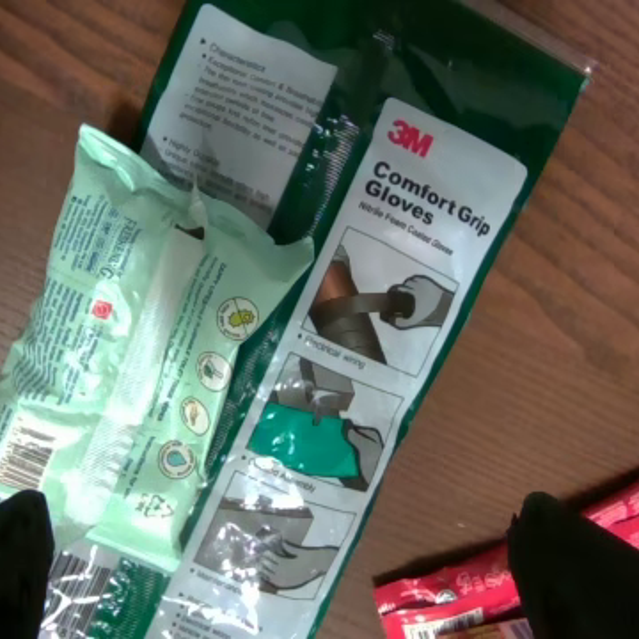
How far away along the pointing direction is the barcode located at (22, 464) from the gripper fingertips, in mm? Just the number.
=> 74
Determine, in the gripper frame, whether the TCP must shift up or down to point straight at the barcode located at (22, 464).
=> down
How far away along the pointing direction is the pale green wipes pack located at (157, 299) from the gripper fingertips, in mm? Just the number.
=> 88
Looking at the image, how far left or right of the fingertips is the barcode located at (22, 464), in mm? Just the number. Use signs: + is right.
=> -81
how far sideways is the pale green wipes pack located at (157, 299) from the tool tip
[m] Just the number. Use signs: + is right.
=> -0.036
